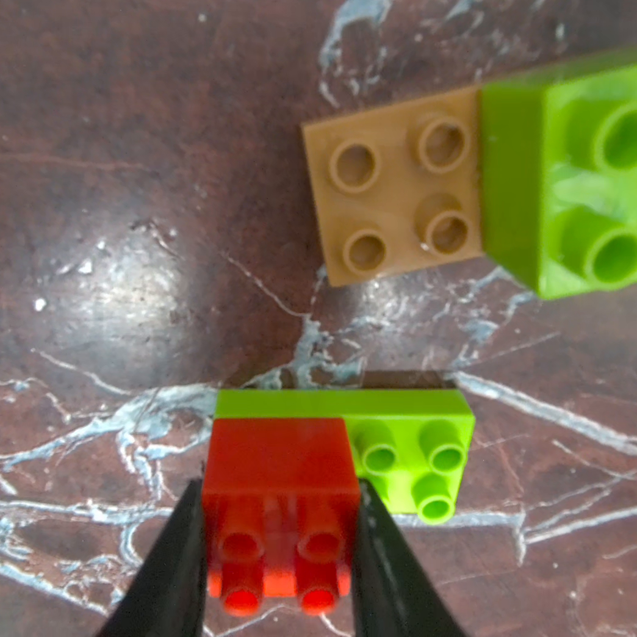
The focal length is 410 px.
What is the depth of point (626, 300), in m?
0.102
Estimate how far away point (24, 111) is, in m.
0.083
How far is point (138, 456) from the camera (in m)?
0.116
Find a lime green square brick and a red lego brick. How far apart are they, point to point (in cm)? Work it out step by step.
Lime green square brick: at (410, 429), depth ≈ 9.9 cm
Red lego brick: at (280, 490), depth ≈ 8.1 cm
Difference across the image ≈ 3.2 cm
Depth difference = 9.9 - 8.1 = 1.8 cm
Straight-line distance = sqrt(difference across the image^2 + depth difference^2) = sqrt(3.2^2 + 1.8^2) = 3.7 cm
